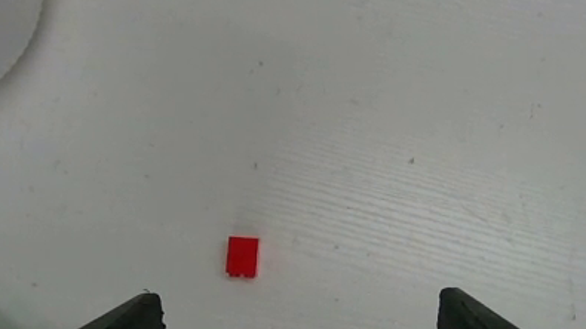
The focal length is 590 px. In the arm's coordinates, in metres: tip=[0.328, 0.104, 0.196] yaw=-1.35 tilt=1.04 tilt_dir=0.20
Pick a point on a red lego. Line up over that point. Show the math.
Red lego: pixel (244, 249)
Where the gripper would land: (304, 316)
Gap right in the picture ≈ -0.031 m
Gap up in the picture ≈ 0.035 m
Picture right, in the arm's axes = (cos(yaw), sin(yaw)) = (cos(-1.35), sin(-1.35)) = (0.219, -0.976)
Picture up, in the arm's axes = (-sin(yaw), cos(yaw)) = (0.976, 0.219)
Move = gap right × picture right + gap up × picture up = -0.031 × (0.219, -0.976) + 0.035 × (0.976, 0.219) = (0.027, 0.038) m
New position = tip + move = (0.328, 0.104) + (0.027, 0.038) = (0.355, 0.142) m
Distance to move = √(0.027² + 0.038²) = 0.047 m
Lined up already (within 0.02 m)? 0.047 ≥ 0.02, so no
